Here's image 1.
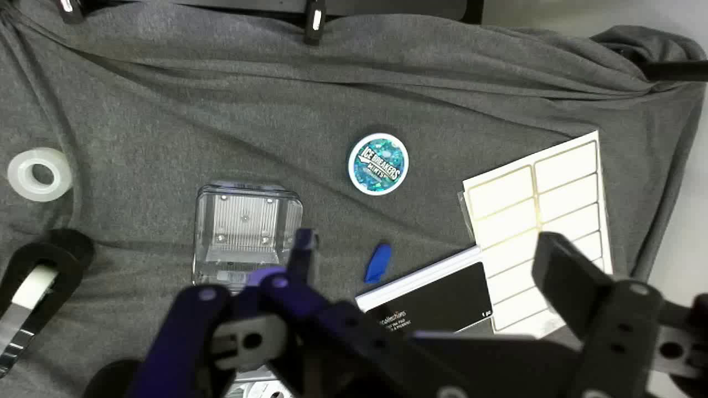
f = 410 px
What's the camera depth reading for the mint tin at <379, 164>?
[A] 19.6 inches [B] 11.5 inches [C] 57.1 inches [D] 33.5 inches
A
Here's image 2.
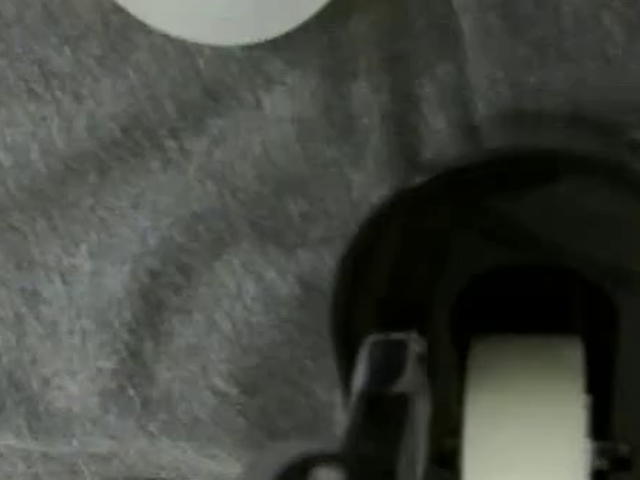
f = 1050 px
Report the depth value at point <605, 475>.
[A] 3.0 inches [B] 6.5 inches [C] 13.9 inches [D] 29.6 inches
B
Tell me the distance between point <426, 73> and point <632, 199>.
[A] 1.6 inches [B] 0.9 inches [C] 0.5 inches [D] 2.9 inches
D
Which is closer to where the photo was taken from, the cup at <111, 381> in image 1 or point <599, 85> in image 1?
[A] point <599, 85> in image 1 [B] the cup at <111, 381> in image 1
B
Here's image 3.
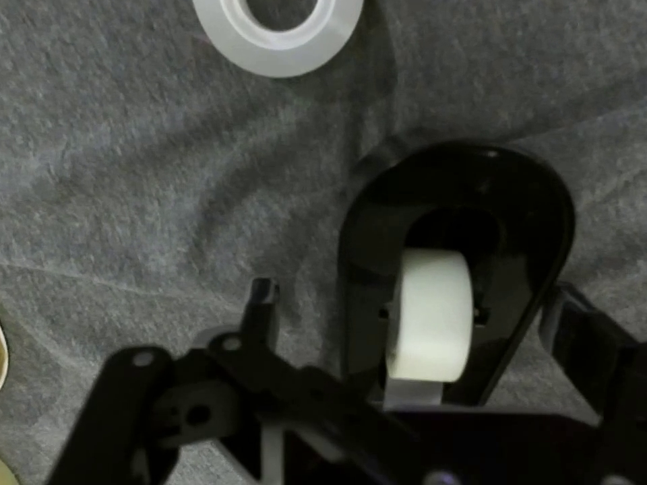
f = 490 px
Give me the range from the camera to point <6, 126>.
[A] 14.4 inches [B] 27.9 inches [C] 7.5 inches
C
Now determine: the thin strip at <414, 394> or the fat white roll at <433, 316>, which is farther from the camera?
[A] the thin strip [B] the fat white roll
A
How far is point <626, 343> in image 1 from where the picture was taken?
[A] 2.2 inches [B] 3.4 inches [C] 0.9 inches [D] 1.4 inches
B
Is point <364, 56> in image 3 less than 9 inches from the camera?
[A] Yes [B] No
A
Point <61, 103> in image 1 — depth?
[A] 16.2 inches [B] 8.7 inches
A
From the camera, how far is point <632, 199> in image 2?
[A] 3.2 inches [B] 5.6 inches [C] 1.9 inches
B
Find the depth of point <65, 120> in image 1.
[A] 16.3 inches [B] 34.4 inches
A
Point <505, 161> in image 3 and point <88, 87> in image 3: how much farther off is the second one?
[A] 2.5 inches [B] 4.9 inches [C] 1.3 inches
A
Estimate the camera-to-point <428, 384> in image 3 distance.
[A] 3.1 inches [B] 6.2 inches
B
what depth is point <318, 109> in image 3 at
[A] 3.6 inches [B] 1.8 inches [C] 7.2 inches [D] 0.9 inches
C
